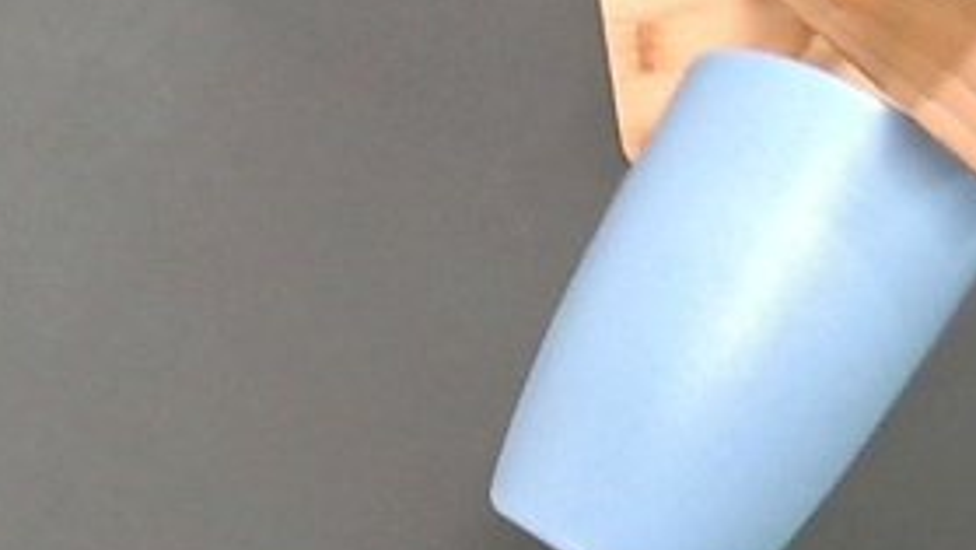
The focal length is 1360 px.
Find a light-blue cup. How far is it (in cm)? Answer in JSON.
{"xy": [788, 243], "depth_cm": 26.1}
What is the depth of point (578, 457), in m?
0.266
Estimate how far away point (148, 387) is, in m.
0.638
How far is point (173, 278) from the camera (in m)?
0.621
